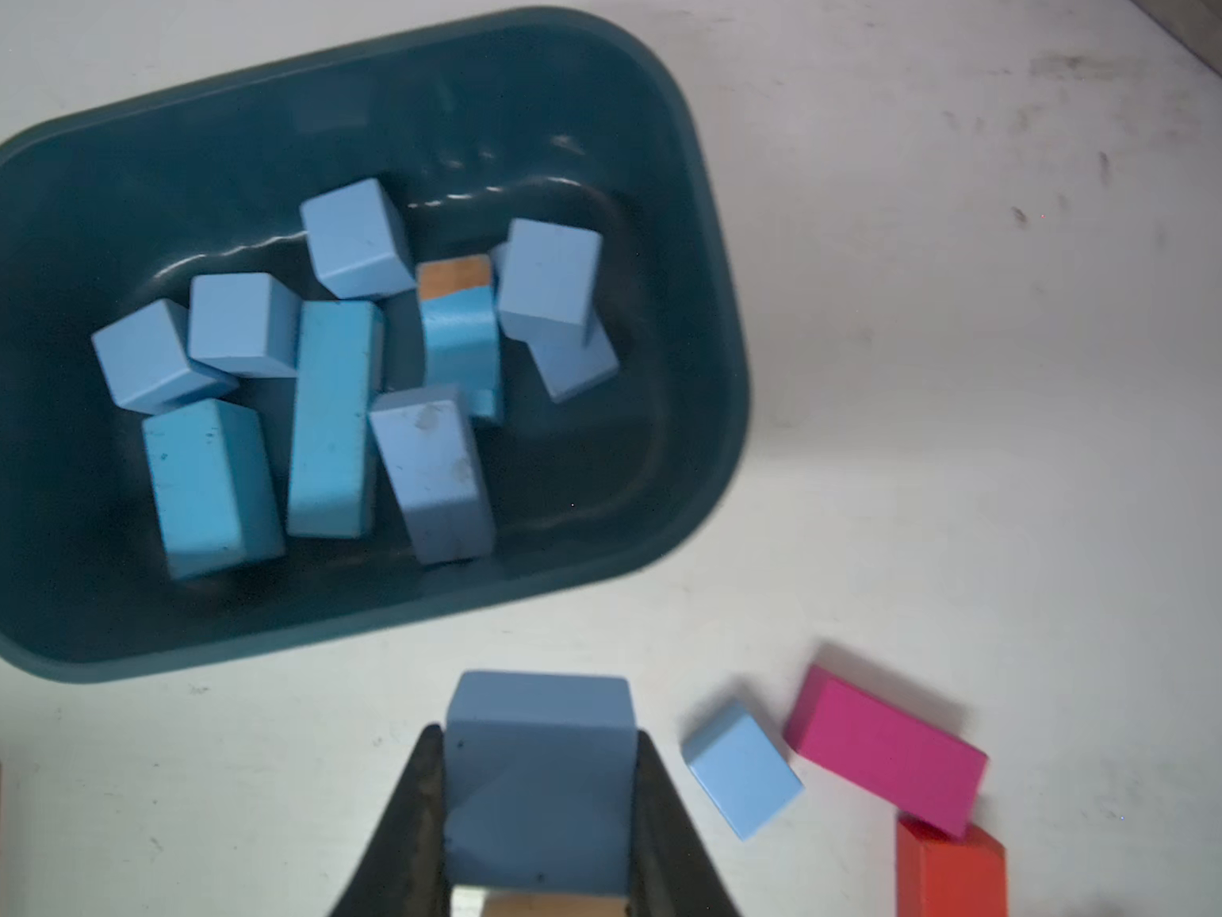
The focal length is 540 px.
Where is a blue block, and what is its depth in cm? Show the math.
Position in the image: (205, 450)
Opposite edges: (194, 403), (229, 567)
Size in pixels = √((229 − 194)² + (567 − 403)²) = 168 px
Physical size ≈ 5.7 cm
Distance from the camera = focal length × physical size ÷ size in pixels = 540 × 5.7 ÷ 168 = 18.3 cm
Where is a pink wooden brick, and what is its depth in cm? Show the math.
Position in the image: (919, 768)
Opposite edges: (867, 789), (907, 714)
Size in pixels = √((907 − 867)² + (789 − 714)²) = 85 px
Physical size ≈ 2.8 cm
Distance from the camera = focal length × physical size ÷ size in pixels = 540 × 2.8 ÷ 85 = 17.8 cm
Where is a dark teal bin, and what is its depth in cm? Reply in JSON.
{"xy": [502, 117], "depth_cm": 20.4}
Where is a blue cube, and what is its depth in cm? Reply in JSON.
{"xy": [243, 325], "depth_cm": 19.6}
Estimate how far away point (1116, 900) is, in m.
0.193
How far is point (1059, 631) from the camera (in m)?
0.201
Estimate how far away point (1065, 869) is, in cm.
19.4
